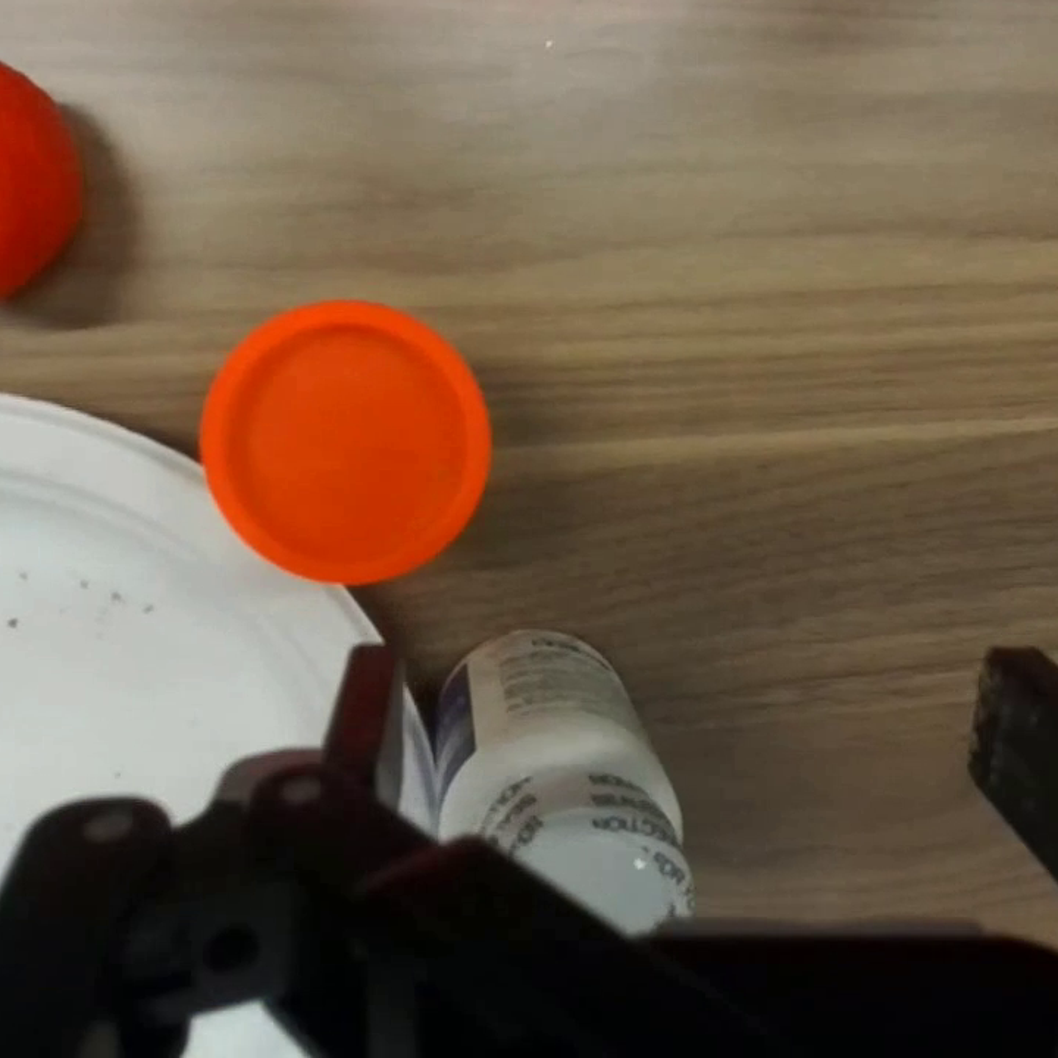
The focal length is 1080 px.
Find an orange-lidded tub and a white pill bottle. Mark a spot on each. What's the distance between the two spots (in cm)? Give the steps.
Orange-lidded tub: at (344, 440), depth ≈ 19.2 cm
White pill bottle: at (560, 763), depth ≈ 19.0 cm
Difference across the image ≈ 6.9 cm
Depth difference = 19.2 - 19.0 = 0.2 cm
Total distance = √(difference across the image² + depth difference²) = √(6.9² + 0.2²) = 6.9 cm
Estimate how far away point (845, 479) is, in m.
0.254
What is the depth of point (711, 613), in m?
0.260
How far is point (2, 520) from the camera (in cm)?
23.3
